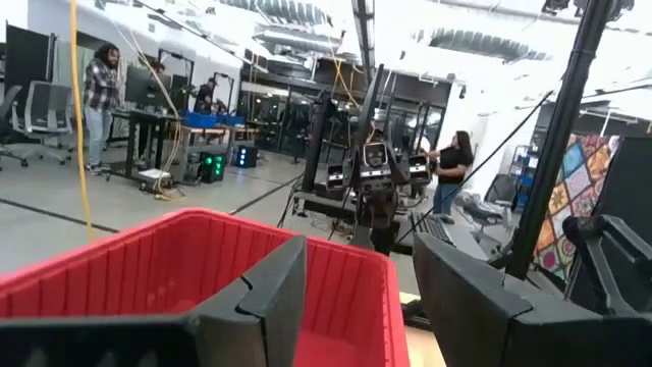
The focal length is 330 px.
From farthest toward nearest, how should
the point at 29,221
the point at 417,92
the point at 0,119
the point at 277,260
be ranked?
the point at 417,92 > the point at 0,119 > the point at 29,221 > the point at 277,260

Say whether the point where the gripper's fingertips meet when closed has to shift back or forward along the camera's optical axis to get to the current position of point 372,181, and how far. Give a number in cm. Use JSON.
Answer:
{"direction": "forward", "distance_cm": 49.0}

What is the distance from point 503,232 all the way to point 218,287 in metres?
4.544

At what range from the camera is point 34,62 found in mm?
3684

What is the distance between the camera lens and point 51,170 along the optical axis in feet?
12.843

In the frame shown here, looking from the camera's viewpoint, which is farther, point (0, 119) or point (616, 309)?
point (0, 119)

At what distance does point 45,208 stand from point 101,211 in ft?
1.358

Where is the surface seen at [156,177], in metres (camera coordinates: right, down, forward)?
(-2.140, -0.109, 4.074)

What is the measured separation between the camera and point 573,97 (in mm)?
731

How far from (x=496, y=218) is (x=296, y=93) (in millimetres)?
3480

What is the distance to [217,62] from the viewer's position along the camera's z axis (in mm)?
5177

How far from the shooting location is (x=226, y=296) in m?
0.066

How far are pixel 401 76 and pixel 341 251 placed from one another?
468.4 cm

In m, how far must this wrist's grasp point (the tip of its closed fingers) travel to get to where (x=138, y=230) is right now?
0.517

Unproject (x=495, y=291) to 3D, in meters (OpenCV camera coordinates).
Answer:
(0.034, 0.021, 0.067)

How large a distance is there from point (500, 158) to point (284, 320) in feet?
18.478

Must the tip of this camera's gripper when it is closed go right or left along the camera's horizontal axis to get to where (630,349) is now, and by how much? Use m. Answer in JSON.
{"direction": "right", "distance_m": 0.024}

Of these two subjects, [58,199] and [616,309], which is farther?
[58,199]

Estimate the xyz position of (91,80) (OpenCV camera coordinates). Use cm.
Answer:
(-271.7, -121.9, 373.0)

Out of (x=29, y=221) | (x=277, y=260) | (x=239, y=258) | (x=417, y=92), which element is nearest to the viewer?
(x=277, y=260)

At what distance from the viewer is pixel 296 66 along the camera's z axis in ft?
17.320

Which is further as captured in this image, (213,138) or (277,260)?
(213,138)

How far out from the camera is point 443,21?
3.846 meters

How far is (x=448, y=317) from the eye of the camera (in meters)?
0.081

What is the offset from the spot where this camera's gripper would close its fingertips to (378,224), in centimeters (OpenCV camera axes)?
(9.5, 6.1, 58.6)

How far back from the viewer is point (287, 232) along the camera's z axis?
67.2 centimetres

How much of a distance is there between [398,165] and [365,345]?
32.3cm
